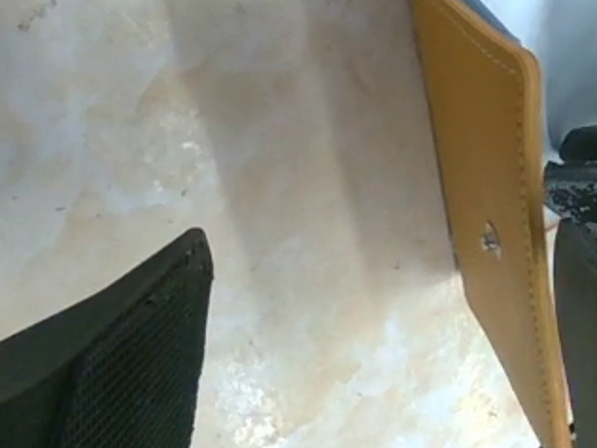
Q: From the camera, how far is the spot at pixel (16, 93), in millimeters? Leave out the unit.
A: 166
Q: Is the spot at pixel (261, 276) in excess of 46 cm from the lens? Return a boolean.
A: False
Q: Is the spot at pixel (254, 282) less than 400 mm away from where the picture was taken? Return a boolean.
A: True
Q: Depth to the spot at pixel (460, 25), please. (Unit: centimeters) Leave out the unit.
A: 17.5
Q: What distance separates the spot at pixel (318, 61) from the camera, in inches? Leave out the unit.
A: 7.9
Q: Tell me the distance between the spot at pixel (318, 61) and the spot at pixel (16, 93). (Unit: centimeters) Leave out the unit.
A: 7.1
